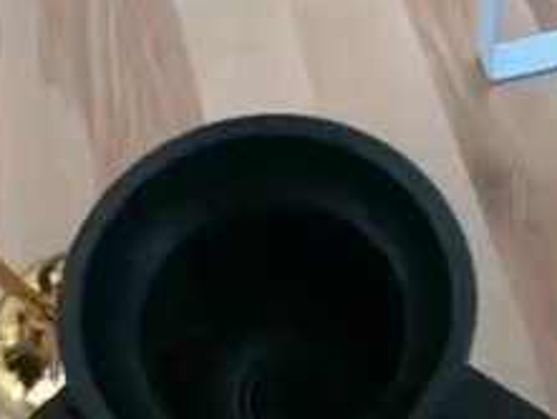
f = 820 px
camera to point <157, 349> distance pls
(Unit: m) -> Depth: 0.084 meters.
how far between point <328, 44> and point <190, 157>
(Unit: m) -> Looks like 0.262 meters.
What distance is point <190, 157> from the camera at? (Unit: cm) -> 7.5 centimeters from the camera.
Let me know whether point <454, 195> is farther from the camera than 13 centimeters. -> Yes
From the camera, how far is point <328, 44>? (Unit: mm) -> About 329 millimeters.
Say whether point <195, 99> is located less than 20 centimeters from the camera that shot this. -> No
